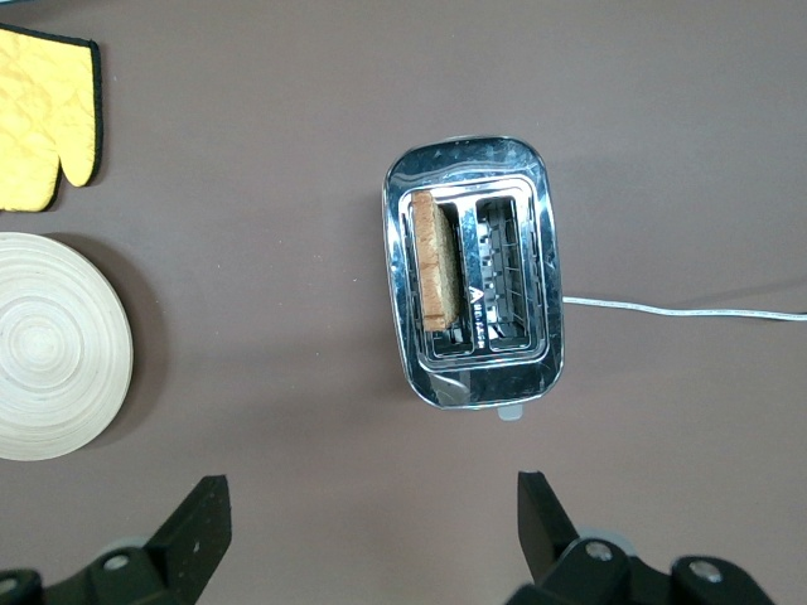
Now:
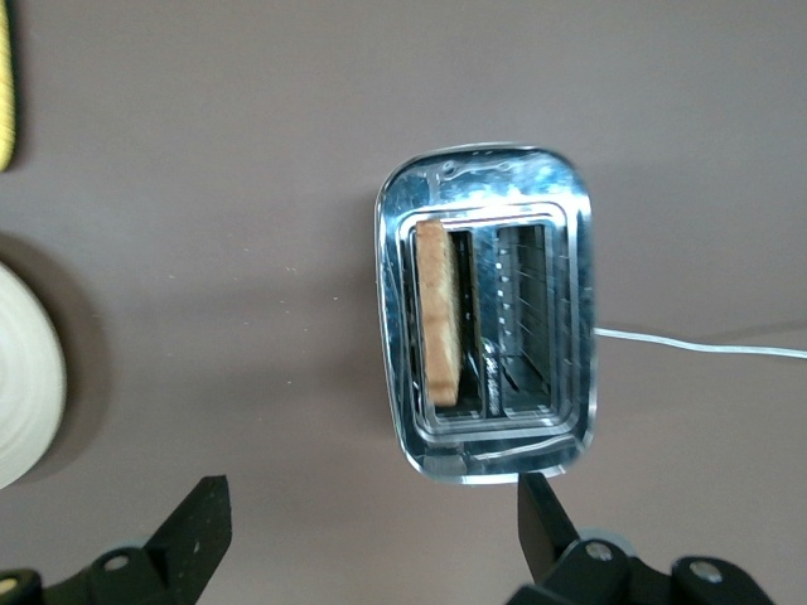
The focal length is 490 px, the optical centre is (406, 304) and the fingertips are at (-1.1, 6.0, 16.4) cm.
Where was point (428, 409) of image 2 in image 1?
[428, 346]
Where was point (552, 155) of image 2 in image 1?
[517, 142]
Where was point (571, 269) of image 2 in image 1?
[538, 229]
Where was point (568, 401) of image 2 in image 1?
[542, 339]
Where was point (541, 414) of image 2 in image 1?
[521, 349]
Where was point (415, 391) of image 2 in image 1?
[418, 333]
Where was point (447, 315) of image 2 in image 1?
[438, 263]
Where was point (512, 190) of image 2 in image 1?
[487, 170]
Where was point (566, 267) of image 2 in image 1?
[534, 229]
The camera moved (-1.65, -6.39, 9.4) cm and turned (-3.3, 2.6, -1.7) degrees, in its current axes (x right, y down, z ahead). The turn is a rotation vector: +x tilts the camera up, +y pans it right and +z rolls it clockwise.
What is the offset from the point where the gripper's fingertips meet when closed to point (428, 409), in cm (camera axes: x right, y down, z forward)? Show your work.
In image 1: (428, 346)
Lens distortion: small
Corrected for the turn = (428, 346) rotated by (3.3, -2.6, 1.7) degrees = (405, 318)
Parallax in y = 318 - 409 = -91 px
Pixels from centre = 318 - 304 = 14 px
Depth = (focal length × move down - pixels from centre × move ahead) / parallax = (490 × (-6.39) - 14 × 9.4) / (-91) = (-3131.1 - 131.6) / (-91) = -3262.7 / (-91) = 35.9 cm
Right of the camera = (x - centre x) × depth / focal length = (428 - 406) × 35.9 / 490 = 1.6 cm
Down from the camera = (y - centre y) × depth / focal length = (409 - 304) × 35.9 / 490 = 7.7 cm
From the fingertips = (right, down, depth) - fingertips = (1.6, 7.7, 35.9) - (-1.1, 6.0, 16.4) = (2.7, 1.7, 19.5) cm
Would closing now pinch that exact spot? no
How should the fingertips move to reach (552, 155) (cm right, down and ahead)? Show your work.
In image 1: (517, 142)
Lens distortion: small
Corrected for the turn = (517, 142) rotated by (3.3, -2.6, 1.7) degrees = (501, 115)
Parallax in x = 501 - 552 = -51 px
Pixels from centre = 501 - 406 = 95 px
Depth = (focal length × move right - pixels from centre × move ahead) / parallax = (490 × (-1.65) - 95 × 9.4) / (-51) = (-808.5 - 893) / (-51) = -1701.5 / (-51) = 33.4 cm
Right of the camera = (x - centre x) × depth / focal length = (552 - 406) × 33.4 / 490 = 10.0 cm
Down from the camera = (y - centre y) × depth / focal length = (155 - 304) × 33.4 / 490 = -10.2 cm
From the fingertips = (right, down, depth) - fingertips = (10.0, -10.2, 33.4) - (-1.1, 6.0, 16.4) = (11.1, -16.2, 17.0) cm
Would closing now pinch that exact spot? no
